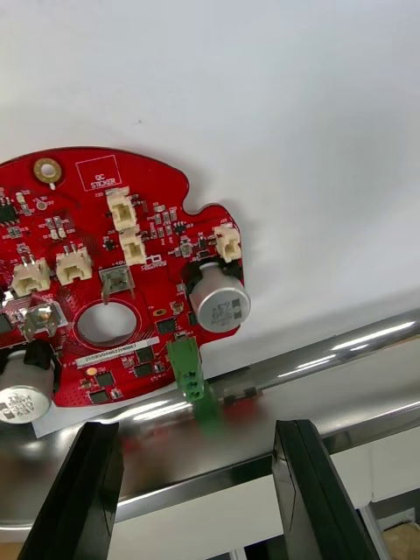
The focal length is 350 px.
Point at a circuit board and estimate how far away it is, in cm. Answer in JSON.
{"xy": [69, 206], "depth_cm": 8.6}
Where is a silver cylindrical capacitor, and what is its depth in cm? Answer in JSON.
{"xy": [216, 302], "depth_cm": 9.2}
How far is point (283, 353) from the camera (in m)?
0.134
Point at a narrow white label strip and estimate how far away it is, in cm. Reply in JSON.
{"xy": [108, 354], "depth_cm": 11.5}
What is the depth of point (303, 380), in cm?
12.9
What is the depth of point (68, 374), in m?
0.115
